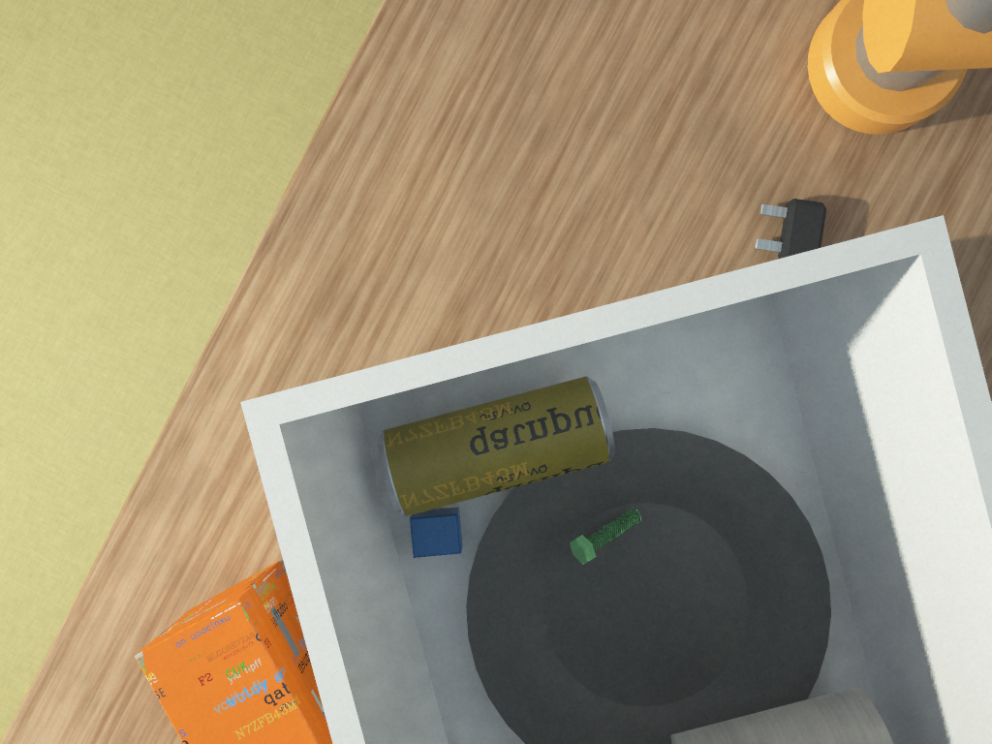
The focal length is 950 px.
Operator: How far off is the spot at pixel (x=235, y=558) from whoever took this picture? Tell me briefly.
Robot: I'd say 24.2 in.
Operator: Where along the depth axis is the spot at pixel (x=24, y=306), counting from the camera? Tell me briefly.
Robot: Its depth is about 61.1 in.
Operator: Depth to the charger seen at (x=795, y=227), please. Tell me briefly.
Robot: About 23.4 in from the camera.
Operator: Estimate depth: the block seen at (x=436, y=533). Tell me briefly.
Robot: Looks like 23.0 in.
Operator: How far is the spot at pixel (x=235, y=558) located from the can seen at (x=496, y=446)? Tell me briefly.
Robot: It comes to 7.8 in.
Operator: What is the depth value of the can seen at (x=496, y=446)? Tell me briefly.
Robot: It's roughly 21.4 in from the lens.
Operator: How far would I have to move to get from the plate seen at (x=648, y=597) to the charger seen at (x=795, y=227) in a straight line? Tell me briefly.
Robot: I'd say 9.9 in.
